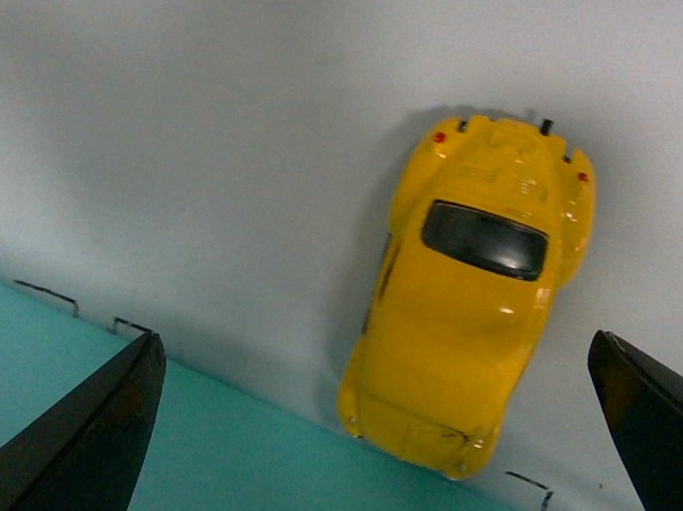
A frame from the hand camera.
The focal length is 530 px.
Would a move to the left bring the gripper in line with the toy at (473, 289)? No.
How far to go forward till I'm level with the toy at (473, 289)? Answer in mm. 10
